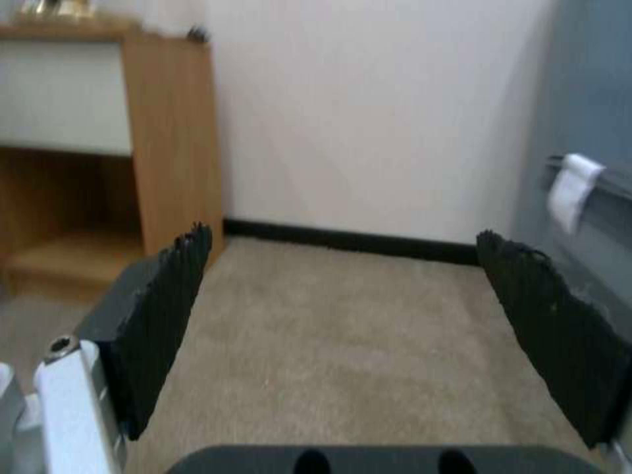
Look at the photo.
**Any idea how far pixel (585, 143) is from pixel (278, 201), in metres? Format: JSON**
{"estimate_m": 0.756}

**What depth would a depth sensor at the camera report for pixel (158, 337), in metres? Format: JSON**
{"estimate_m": 0.083}

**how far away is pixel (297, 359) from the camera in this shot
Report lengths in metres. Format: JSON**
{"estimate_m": 0.630}

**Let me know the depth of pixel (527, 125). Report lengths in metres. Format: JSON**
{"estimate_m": 0.823}

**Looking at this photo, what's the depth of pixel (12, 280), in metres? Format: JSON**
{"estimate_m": 0.745}

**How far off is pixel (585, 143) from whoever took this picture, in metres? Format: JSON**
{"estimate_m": 0.646}

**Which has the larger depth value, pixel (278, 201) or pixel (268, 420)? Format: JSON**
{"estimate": "pixel (278, 201)"}

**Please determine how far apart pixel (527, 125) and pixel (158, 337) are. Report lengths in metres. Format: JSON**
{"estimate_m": 0.973}

